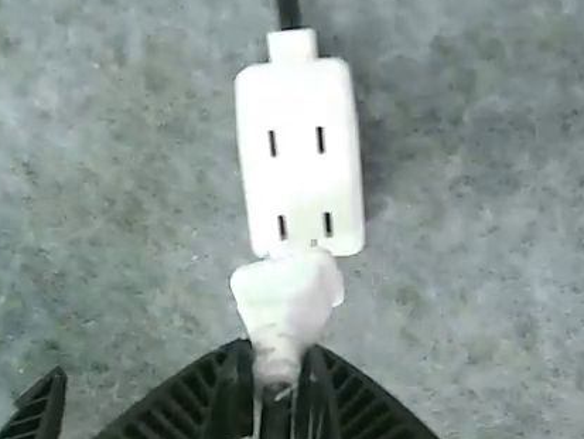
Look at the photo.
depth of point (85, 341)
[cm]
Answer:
Point (85, 341) is at a depth of 20.3 centimetres.
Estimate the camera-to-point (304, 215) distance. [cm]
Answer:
The camera sees point (304, 215) at a depth of 16.1 centimetres.
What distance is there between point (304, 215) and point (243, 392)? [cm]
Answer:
Measured in 3D, the distance from point (304, 215) to point (243, 392) is 5.5 centimetres.
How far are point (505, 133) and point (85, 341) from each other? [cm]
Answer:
Measured point to point, point (505, 133) and point (85, 341) are 14.0 centimetres apart.
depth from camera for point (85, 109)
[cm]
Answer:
Measured from the camera, point (85, 109) is 18.4 centimetres away.
